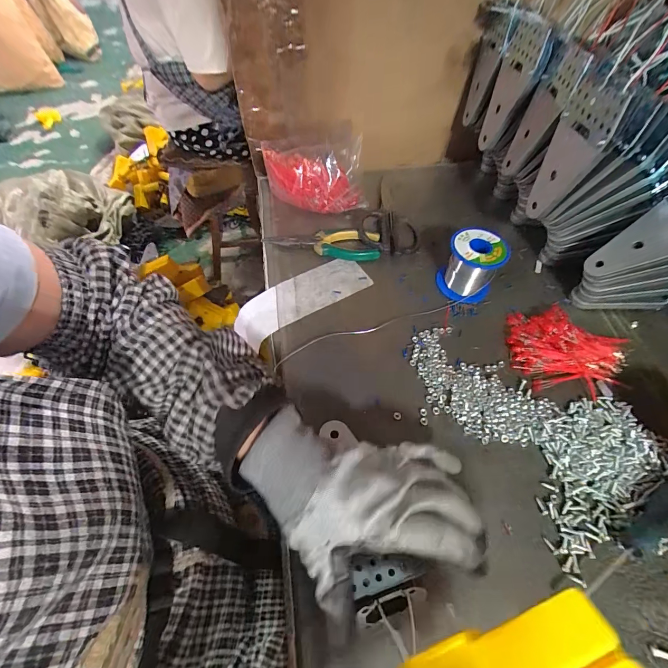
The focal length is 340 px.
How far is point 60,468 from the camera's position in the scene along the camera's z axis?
174 mm

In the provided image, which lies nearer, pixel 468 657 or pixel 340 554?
pixel 468 657

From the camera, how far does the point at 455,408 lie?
0.347 m

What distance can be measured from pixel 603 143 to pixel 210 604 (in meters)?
0.544

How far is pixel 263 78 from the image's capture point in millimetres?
502

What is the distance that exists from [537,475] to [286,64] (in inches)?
23.04

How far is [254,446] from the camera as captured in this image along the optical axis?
0.795ft

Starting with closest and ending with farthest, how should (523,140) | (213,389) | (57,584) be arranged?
1. (57,584)
2. (213,389)
3. (523,140)

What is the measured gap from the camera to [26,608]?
13.1 centimetres

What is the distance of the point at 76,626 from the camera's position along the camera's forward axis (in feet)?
0.511

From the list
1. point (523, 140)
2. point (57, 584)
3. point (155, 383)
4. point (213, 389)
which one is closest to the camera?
point (57, 584)

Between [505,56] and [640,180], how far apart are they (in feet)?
0.685

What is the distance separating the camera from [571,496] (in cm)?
30.7

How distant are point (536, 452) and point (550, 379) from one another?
8.6cm

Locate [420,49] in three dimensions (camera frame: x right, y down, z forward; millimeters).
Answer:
(114, -373, 449)

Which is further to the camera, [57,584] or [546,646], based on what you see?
[546,646]

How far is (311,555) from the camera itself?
22.5 cm

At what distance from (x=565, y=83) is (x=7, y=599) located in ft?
1.779

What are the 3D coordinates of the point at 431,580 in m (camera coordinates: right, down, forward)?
(0.072, 0.182, 0.252)

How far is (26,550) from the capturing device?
0.137 metres

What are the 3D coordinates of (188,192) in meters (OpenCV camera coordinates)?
(-0.458, -0.444, 1.079)

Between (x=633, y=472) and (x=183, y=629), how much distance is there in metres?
0.417
